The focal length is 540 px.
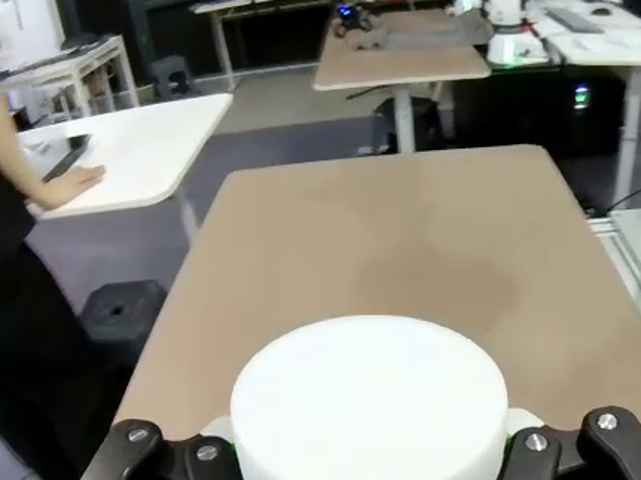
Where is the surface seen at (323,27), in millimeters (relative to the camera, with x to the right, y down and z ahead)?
(1, -1927, 4627)

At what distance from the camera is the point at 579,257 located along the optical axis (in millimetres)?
646

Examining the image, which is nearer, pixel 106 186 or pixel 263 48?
pixel 106 186

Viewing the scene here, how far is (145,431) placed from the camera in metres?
0.11

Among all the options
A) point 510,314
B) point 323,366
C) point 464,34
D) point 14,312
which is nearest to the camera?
point 323,366

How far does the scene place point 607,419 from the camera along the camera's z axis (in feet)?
0.33

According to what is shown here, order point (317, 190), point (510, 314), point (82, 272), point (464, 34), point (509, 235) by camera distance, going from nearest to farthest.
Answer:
point (510, 314)
point (509, 235)
point (317, 190)
point (464, 34)
point (82, 272)

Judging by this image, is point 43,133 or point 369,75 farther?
point 369,75

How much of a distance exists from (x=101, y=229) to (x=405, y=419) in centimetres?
319.8

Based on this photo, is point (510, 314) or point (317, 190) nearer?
point (510, 314)

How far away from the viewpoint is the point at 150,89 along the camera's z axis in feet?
15.38

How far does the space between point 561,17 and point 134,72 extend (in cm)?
424.9

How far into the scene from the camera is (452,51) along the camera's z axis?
1.94 meters

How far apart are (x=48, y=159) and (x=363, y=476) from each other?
4.483 ft

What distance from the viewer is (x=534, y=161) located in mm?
878

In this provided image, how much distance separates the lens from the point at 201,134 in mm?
1251

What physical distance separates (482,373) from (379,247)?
25.16 inches

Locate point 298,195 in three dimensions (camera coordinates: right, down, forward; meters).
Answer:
(-0.038, -0.075, 0.905)

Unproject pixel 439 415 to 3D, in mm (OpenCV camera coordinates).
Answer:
(22, 33, 95)

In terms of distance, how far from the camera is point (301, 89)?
4279mm

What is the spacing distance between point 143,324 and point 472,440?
1420mm

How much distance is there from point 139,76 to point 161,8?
29.33 inches

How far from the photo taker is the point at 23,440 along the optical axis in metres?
1.20
